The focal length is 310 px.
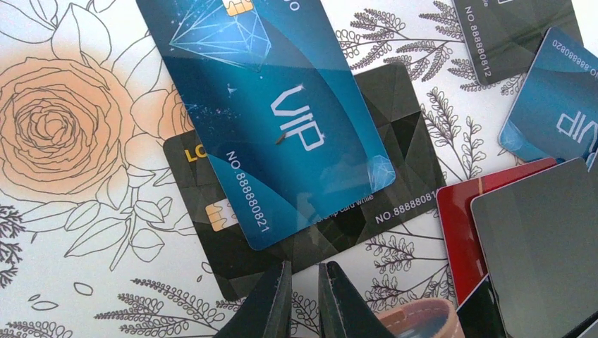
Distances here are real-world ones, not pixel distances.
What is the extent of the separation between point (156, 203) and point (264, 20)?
6.6 cm

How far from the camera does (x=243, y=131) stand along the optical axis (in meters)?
0.10

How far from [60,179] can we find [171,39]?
0.168 feet

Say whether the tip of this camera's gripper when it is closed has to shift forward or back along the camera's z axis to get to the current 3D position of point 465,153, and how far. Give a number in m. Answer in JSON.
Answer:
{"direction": "forward", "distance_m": 0.018}

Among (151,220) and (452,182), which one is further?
(452,182)

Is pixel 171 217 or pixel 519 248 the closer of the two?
pixel 171 217

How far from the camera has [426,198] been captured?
0.11 meters

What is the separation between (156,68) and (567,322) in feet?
0.58

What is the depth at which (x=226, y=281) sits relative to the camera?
94 mm

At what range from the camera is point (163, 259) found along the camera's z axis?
0.09 m

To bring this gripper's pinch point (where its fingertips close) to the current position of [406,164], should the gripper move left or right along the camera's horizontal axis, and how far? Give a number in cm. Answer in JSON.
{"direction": "right", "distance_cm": 3.6}

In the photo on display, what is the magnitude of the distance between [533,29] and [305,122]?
0.333 feet

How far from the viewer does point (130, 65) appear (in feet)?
0.29

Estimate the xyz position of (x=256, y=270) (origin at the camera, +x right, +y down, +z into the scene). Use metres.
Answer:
(-0.014, 0.032, 0.096)

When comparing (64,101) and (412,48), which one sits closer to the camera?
(64,101)

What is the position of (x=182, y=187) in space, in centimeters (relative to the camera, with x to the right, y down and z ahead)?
(-3.5, 0.6, 9.2)

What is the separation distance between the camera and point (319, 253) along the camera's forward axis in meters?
0.10

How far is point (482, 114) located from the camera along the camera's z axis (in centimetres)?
11.5

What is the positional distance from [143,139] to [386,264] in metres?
0.09

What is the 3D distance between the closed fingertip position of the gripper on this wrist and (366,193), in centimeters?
3.4

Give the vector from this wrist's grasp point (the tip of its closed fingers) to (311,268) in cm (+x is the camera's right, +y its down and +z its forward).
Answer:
(0.2, -0.1, 0.5)

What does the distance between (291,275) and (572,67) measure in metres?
0.14

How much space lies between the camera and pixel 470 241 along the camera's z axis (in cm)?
11.2

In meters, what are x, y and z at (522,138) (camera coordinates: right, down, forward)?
(0.087, -0.012, 0.118)

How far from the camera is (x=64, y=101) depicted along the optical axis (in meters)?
0.09
